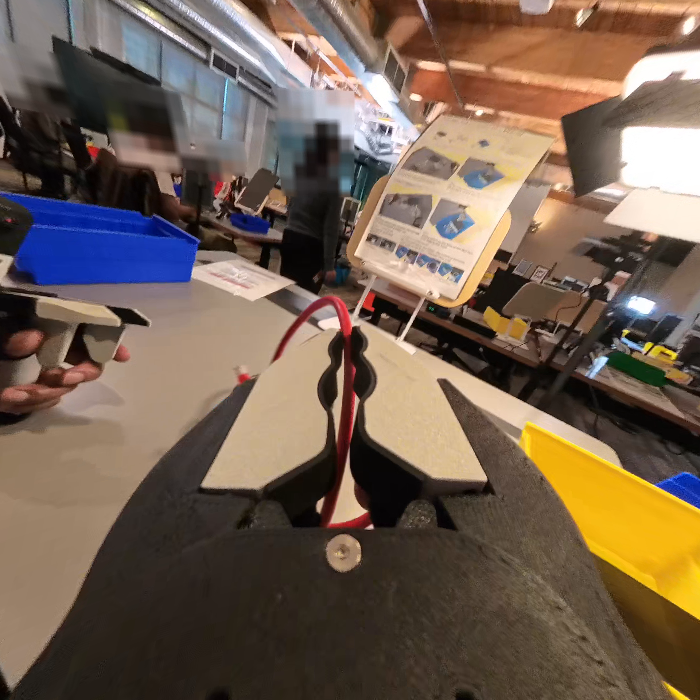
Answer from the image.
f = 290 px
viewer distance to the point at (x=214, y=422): 8.0 centimeters.
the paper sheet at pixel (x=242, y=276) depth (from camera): 86.0 centimeters.
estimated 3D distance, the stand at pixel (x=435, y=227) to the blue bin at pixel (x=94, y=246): 67.2 centimeters.
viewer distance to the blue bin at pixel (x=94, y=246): 52.7 centimeters.
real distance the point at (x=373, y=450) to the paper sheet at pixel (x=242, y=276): 88.3 centimeters.
